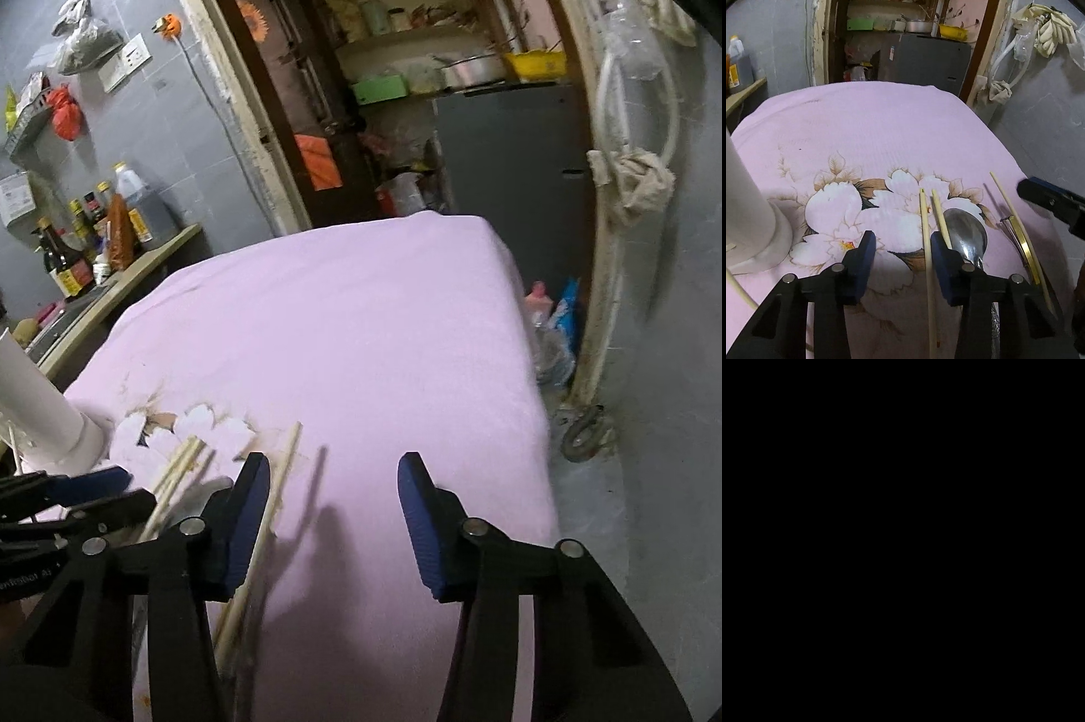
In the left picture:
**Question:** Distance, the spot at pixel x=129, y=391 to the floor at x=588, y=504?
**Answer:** 99.7 cm

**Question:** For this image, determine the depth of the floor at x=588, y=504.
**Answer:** 69.9 cm

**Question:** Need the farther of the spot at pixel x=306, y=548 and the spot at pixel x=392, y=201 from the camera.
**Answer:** the spot at pixel x=392, y=201

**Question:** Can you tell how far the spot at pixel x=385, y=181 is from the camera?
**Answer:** 152.8 cm

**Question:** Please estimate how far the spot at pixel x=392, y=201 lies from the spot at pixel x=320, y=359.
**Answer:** 145.0 cm

